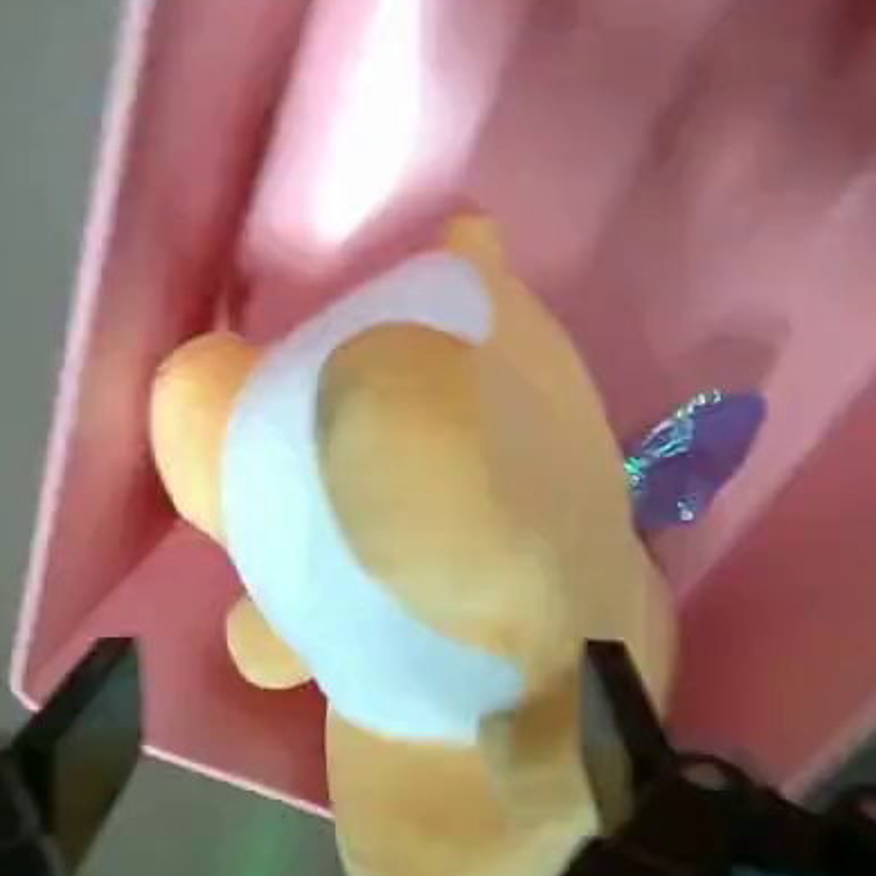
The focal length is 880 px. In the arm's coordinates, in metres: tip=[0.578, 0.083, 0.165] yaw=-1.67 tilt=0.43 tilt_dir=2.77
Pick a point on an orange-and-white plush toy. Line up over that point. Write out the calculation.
Orange-and-white plush toy: at (431, 525)
Going straight down, the gripper lands at: (380, 597)
Error right in the picture ≈ 0.010 m
Error up in the picture ≈ 0.014 m
Picture right, in the arm's axes = (cos(yaw), sin(yaw)) = (cos(-1.67), sin(-1.67)) = (-0.099, -0.995)
Picture up, in the arm's axes = (-sin(yaw), cos(yaw)) = (0.995, -0.099)
Move = error right · picture right + error up · picture up = 0.010 · (-0.099, -0.995) + 0.014 · (0.995, -0.099) = (0.013, -0.011) m
Target = tip + move = (0.578, 0.083) + (0.013, -0.011) = (0.591, 0.072) m
Distance to move = √(0.013² + (-0.011)²) = 0.017 m
Lined up to begin with (within 0.02 m)? 0.017 < 0.02, so yes
